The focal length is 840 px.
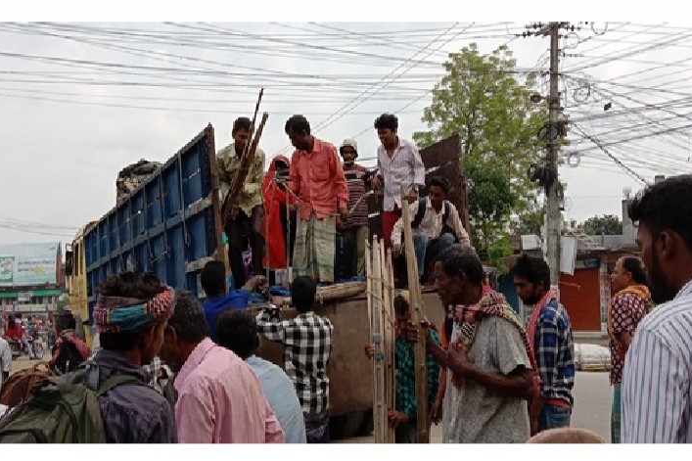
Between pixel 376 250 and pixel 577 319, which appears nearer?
pixel 376 250

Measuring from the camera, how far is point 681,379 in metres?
1.72

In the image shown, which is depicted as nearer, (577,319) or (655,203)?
(655,203)

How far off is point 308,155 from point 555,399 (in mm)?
3118

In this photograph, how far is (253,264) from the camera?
6.88 metres

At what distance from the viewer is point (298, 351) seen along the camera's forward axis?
5057 millimetres

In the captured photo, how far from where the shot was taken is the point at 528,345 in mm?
3607

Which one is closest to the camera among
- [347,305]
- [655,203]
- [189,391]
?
[655,203]

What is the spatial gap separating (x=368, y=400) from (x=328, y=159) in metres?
1.85

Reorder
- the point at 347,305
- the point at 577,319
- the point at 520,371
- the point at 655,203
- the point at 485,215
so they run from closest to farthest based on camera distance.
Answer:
the point at 655,203, the point at 520,371, the point at 347,305, the point at 485,215, the point at 577,319

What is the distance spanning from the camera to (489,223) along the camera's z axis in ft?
57.1

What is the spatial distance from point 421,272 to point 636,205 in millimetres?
4574

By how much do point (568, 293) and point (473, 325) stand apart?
20881mm

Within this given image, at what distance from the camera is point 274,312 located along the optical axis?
207 inches

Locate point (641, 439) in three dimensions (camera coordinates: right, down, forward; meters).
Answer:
(0.62, 0.44, 1.78)

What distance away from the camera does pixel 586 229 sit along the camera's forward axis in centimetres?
3784

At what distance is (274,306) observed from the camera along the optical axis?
5.37 meters

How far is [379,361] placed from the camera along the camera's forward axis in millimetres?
4972

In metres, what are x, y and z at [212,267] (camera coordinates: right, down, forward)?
(-0.80, 0.22, 5.04)

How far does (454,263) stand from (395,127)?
307 cm

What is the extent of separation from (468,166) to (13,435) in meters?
15.5

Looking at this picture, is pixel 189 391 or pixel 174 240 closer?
pixel 189 391

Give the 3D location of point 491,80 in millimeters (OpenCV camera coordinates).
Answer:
(3107, -3190, 17983)
